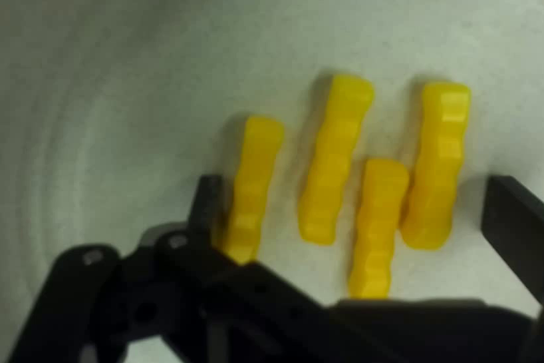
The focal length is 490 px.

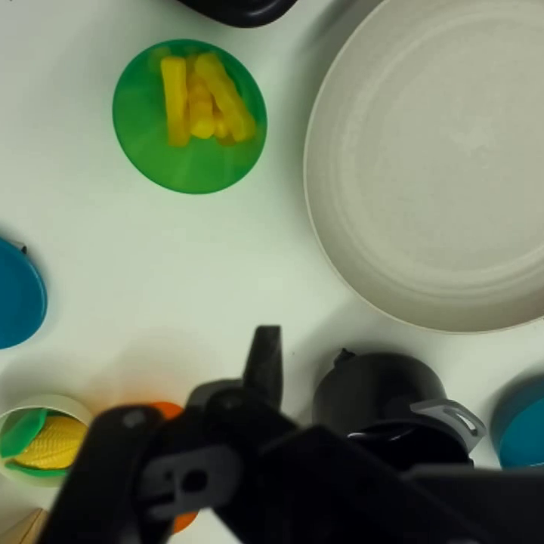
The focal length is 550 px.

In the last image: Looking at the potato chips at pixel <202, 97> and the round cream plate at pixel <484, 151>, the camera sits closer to the potato chips.
